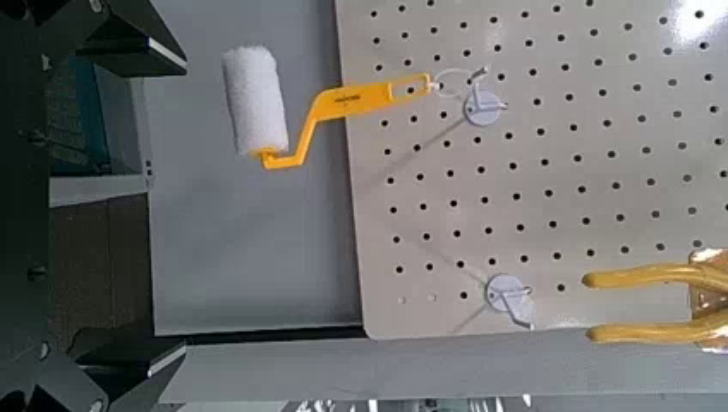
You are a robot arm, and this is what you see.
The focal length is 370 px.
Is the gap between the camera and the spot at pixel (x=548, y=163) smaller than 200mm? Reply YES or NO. NO
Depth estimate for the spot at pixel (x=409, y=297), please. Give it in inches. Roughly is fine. 14in or so.
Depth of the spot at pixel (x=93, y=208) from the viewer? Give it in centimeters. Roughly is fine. The camera is 39cm from the spot at pixel (x=93, y=208).
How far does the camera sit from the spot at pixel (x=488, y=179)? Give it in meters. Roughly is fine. It's 0.35m away.
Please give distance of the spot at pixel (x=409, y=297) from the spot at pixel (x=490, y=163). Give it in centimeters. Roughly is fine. Approximately 15cm.
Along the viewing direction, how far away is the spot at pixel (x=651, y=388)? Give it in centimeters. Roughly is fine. It's about 35cm away.
